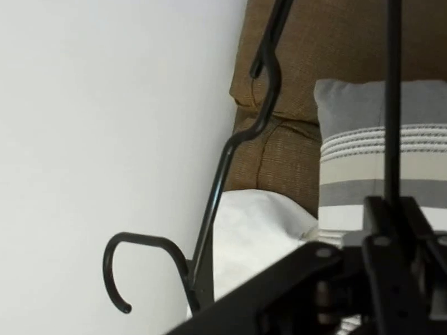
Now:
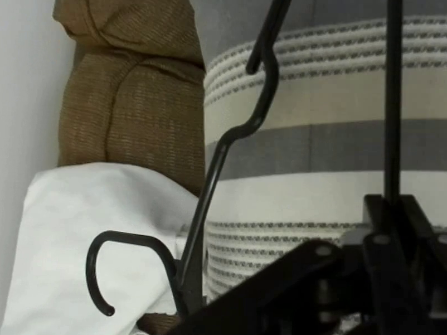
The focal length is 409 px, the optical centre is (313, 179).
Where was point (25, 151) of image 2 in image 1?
[206, 178]
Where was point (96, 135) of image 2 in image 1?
[251, 171]
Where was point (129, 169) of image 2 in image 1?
[271, 195]
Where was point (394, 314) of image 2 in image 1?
on the gripper
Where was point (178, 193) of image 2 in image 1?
[300, 212]
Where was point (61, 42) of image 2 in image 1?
[231, 108]
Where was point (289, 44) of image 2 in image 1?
[365, 137]
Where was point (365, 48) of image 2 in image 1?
[403, 141]
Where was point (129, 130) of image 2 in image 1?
[272, 169]
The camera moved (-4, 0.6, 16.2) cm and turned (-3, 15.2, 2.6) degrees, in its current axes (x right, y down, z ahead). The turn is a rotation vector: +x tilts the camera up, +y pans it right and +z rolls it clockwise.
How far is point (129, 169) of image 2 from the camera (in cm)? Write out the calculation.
Same point in image 1: (271, 195)
Lens distortion: small
Corrected for the turn = (271, 195) rotated by (3, -15.2, -2.6) degrees = (156, 178)
Parallax in x = 156 - 129 = 27 px
Pixels from centre = 156 - 313 = -157 px
Depth = (focal length * move right - pixels from centre * move ahead) / parallax = (409 * (-4) - (-157) * 16.2) / 27 = (-1636 - (-2543.4)) / 27 = 907.4 / 27 = 33.6 cm
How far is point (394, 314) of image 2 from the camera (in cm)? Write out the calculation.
Same point in image 1: it moves with the camera, so can't triangulate
Depth ≈ 8.7 cm
